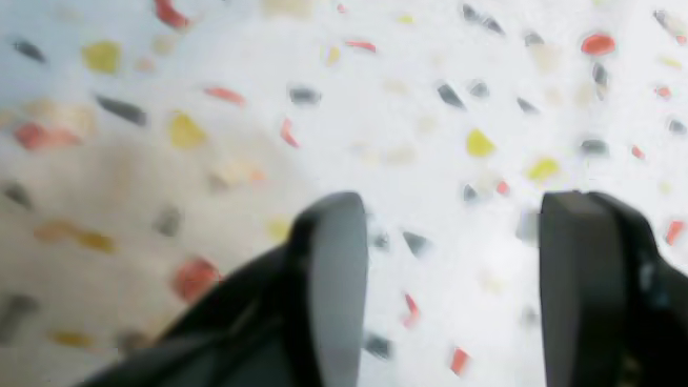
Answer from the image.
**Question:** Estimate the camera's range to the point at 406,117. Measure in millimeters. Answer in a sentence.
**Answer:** Relative to the camera, the point at 406,117 sits at a depth of 211 mm.

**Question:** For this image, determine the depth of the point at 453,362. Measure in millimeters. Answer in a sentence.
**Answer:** The distance between the lens and the point at 453,362 is 182 mm.

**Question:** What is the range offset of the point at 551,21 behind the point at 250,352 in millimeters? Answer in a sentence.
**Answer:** The depth gap between the point at 250,352 and the farther point at 551,21 is 143 mm.

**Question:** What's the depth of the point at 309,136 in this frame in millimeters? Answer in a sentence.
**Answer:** In this image, the depth of the point at 309,136 is roughly 209 mm.

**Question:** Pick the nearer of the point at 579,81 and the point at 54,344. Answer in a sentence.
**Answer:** In the depth comparison of the point at 579,81 and the point at 54,344, the closer one is the point at 54,344.

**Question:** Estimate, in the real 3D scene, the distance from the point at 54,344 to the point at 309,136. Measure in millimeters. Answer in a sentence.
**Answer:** Going straight from the point at 54,344 to the point at 309,136 covers 101 mm.

